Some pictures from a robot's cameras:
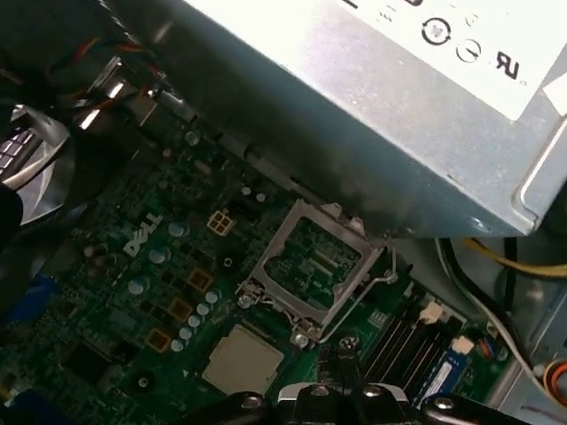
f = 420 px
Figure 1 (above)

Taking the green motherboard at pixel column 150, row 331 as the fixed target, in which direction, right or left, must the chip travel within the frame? left
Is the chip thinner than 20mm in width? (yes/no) no
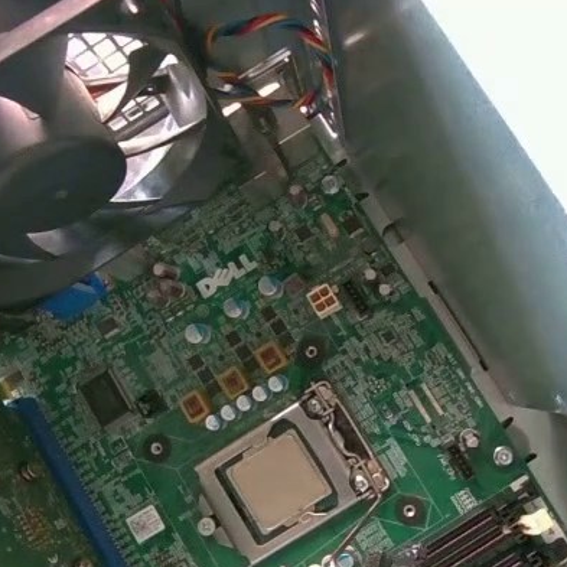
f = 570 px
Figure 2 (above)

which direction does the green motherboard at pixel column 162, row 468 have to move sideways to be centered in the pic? right
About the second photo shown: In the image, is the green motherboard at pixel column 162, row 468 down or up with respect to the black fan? down
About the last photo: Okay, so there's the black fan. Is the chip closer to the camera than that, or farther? farther
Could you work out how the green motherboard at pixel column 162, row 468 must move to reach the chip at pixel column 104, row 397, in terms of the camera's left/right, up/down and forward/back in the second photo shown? 25mm left, 29mm up, 1mm forward
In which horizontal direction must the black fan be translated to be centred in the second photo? right
